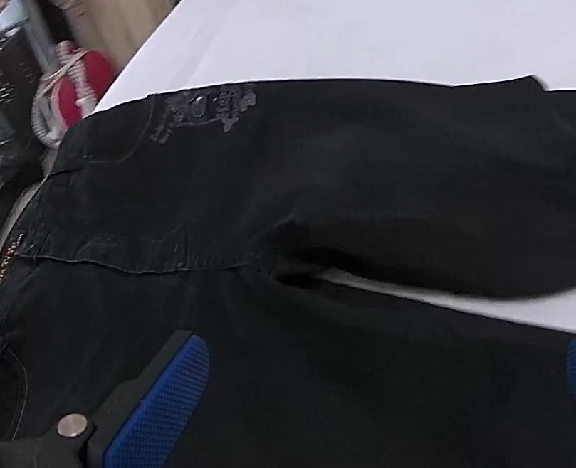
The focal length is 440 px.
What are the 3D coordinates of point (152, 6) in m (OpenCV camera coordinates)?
(-0.640, -0.961, 1.687)

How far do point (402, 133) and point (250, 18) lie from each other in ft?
1.35

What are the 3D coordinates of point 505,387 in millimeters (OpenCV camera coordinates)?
(99, 75, 182)

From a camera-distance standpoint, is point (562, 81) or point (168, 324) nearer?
point (168, 324)

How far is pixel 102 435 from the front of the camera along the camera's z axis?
0.247 ft

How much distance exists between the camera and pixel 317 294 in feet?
0.75

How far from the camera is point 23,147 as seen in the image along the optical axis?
4.582ft

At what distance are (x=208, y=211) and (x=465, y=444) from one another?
0.21 metres

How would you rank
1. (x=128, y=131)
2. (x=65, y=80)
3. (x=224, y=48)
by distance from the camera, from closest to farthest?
(x=128, y=131) < (x=224, y=48) < (x=65, y=80)

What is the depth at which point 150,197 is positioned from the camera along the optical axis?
12.56 inches

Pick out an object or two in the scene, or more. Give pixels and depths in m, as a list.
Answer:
- white fitted sheet (456, 12): 0.496 m

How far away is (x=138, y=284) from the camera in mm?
272

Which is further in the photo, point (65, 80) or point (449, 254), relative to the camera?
point (65, 80)

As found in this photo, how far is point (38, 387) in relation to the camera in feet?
0.82

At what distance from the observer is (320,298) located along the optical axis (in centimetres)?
22.6

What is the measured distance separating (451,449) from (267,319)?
11.1 cm

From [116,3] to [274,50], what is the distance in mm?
1355

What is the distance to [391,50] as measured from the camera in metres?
0.46
